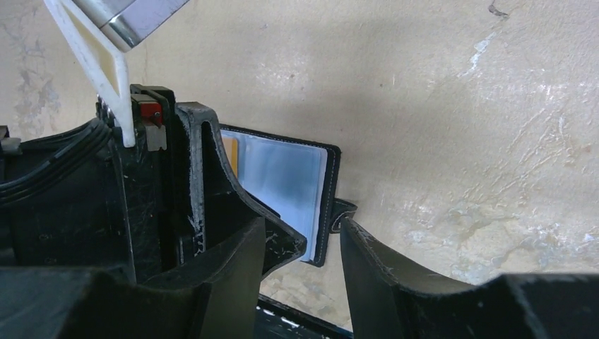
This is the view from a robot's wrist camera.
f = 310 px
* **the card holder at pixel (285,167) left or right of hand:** left
